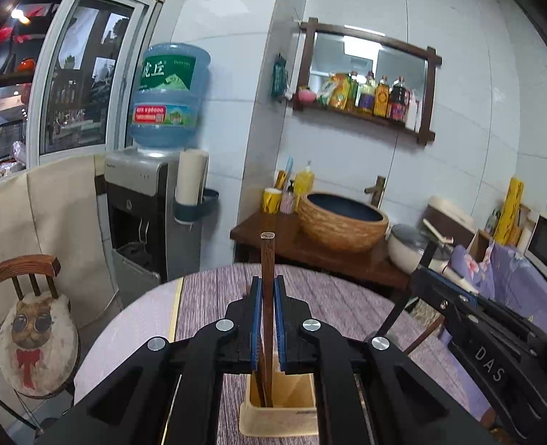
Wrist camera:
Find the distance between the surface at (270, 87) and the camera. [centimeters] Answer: 78.8 cm
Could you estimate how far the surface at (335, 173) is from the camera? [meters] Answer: 1.084 m
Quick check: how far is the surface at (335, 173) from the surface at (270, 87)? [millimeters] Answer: 536 mm
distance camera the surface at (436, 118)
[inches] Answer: 32.4 in
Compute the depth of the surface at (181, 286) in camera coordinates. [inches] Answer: 18.7 in
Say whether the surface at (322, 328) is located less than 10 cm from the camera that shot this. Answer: Yes
